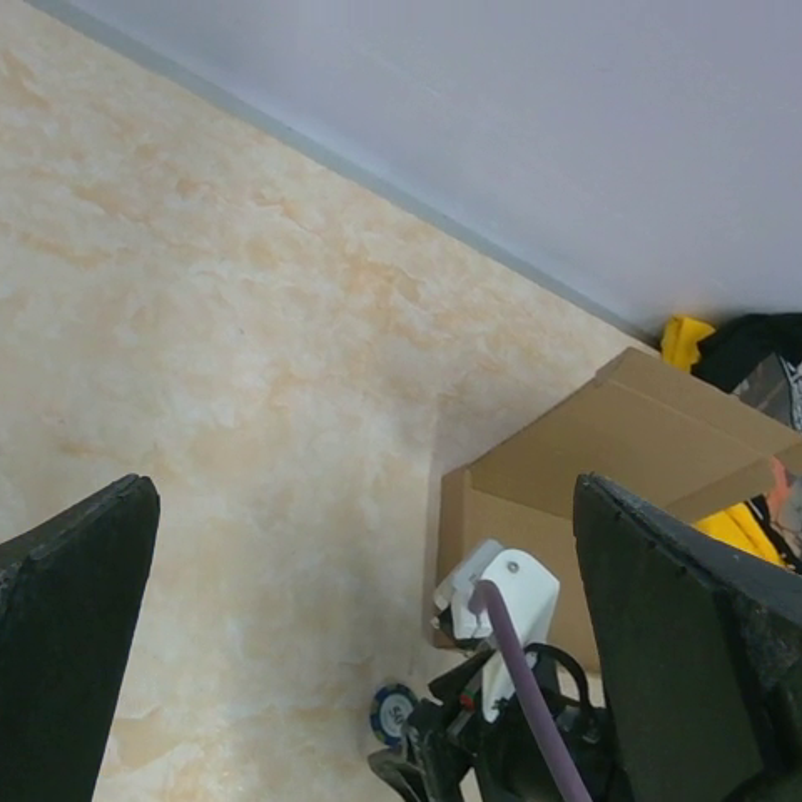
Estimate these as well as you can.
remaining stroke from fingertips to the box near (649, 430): 9 inches
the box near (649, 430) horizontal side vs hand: Right
